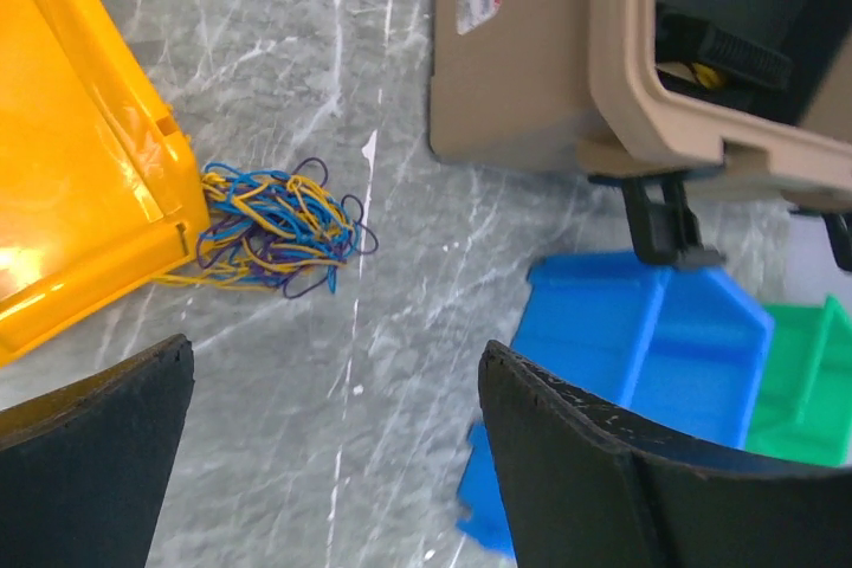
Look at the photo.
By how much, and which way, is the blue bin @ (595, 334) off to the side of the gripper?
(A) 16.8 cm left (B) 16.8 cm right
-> (B)
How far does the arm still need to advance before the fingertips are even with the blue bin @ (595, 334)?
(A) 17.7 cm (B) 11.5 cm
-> (B)
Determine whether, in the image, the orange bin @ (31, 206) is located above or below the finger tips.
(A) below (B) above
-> (B)
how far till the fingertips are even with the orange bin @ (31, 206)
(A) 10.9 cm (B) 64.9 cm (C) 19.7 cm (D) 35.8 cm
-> (A)
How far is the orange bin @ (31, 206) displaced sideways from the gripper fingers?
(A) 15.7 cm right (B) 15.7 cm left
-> (B)
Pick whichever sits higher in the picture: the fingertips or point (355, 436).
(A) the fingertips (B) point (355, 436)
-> (A)
